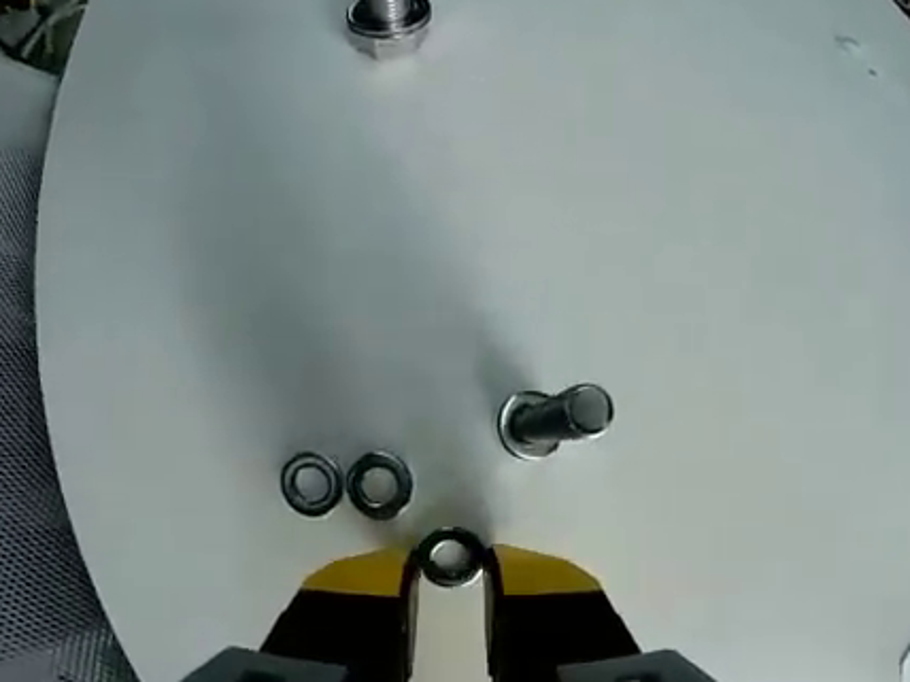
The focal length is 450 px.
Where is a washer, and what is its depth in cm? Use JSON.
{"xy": [375, 462], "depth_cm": 12.8}
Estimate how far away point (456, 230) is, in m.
0.144
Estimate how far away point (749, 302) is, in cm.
13.7
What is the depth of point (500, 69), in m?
0.161
